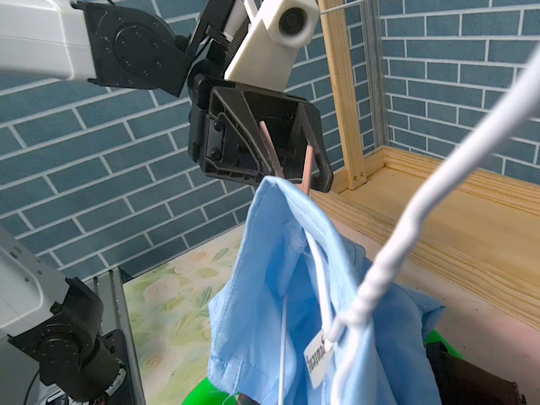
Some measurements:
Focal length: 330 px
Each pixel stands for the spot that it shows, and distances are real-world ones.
What's the as-the-crow-flies distance from the spot at column 109, row 261 to the spot at column 249, row 231?
About 689 mm
What's the range from the camera to the spot at column 479, row 298?
About 418 mm
What's the range from the camera to the spot at column 370, row 163?
About 779 mm
Looking at this photo, is the spot at column 261, row 57 or the spot at column 207, row 48 farther from where the picture was taken?
The spot at column 207, row 48
How far back from the lens is the spot at column 249, row 231?
About 166 mm
How do the spot at column 109, row 261 and the spot at column 150, row 48 compare, which is closer to the camera?
The spot at column 150, row 48
So how far is the spot at column 370, row 163 from the spot at column 261, row 57?
About 555 mm
